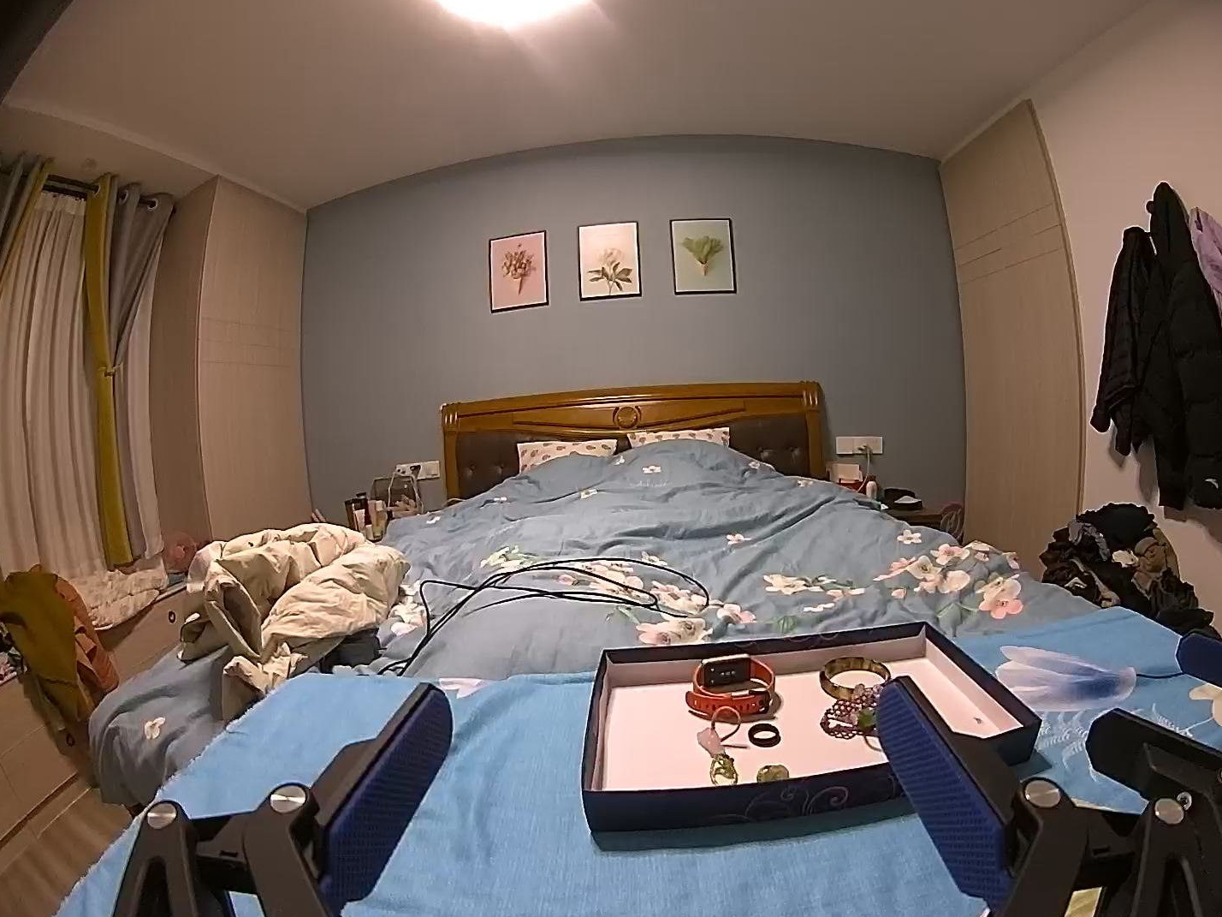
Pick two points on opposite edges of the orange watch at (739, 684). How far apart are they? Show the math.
Physical size ~ 6.8 cm
Edges: (692, 687), (774, 683)
Apparent size = sqrt((774 - 692)**2 + (687 - 683)**2) = 82 px
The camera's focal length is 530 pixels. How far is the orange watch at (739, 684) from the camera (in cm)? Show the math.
Depth = focal length * physical size / apparent size = 530 * 6.8 / 82 = 44.0 cm
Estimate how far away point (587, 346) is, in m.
2.391
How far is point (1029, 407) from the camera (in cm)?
189.6
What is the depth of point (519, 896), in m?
0.213
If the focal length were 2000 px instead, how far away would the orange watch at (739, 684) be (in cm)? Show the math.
Depth = focal length * physical size / apparent size = 2000 * 6.8 / 82 = 165.9 cm
